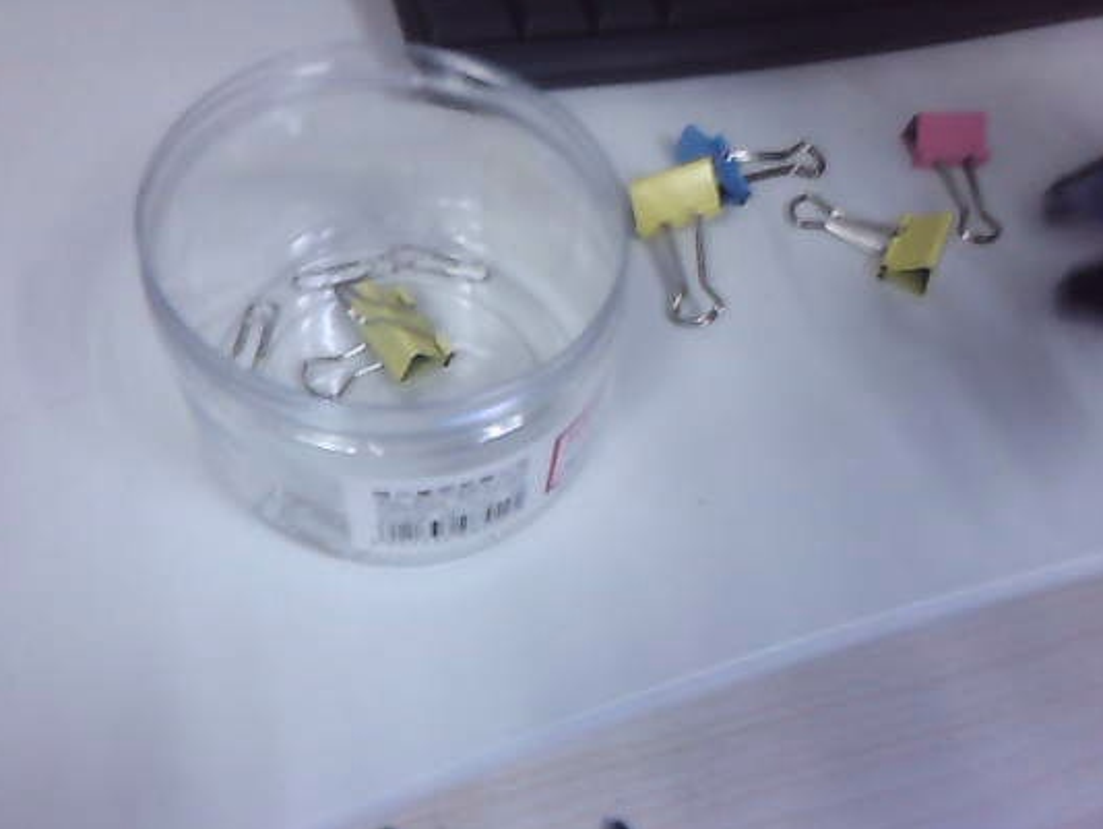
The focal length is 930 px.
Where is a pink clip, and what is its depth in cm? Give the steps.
Pixel: (942, 139)
Edges: (907, 140), (986, 137)
Size in the image = √((986 − 907)² + (140 − 137)²) = 79 px
True size ≈ 2.7 cm
Distance from the camera = focal length × true size ÷ size in the image = 930 × 2.7 ÷ 79 = 31.8 cm
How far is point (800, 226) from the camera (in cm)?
29.6
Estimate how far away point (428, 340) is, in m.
0.25
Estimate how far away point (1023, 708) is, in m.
0.29
